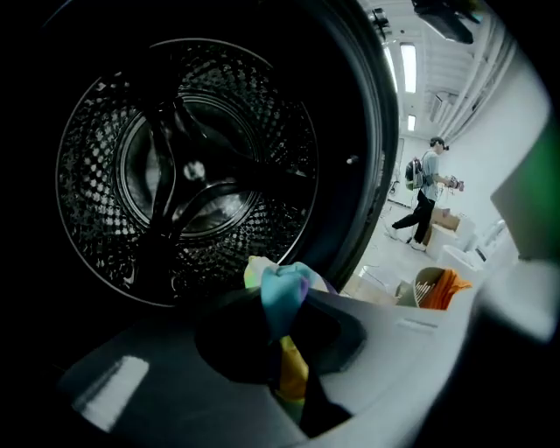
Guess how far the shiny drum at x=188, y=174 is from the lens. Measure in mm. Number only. 402
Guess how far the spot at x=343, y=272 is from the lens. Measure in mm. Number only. 221
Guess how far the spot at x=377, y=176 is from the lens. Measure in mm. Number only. 155
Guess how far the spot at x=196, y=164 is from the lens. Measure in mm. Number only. 405
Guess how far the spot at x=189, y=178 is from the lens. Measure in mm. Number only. 409
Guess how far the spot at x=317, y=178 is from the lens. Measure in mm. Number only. 216
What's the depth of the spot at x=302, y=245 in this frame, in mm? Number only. 242
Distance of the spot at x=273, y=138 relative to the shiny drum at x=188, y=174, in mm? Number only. 317
